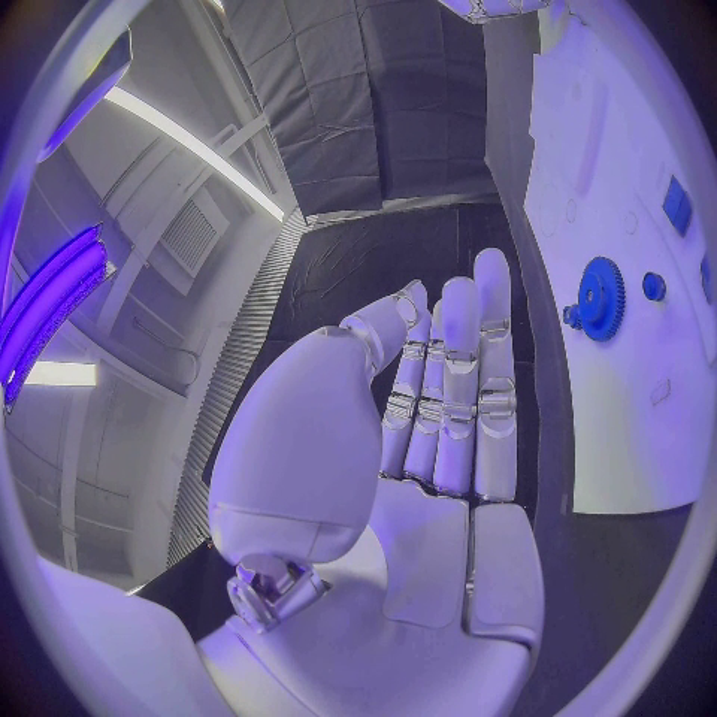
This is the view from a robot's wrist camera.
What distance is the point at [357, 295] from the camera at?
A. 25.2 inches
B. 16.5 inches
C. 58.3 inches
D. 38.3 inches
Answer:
D.
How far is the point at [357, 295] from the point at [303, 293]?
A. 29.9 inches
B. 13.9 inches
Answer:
B.
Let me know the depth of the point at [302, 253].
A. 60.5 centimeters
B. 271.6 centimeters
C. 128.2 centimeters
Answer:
C.
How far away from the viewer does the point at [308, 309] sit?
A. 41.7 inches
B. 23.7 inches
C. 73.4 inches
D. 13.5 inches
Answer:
A.
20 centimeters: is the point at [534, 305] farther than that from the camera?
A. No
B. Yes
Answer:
B.
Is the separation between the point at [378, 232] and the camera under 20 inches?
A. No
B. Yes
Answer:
A.
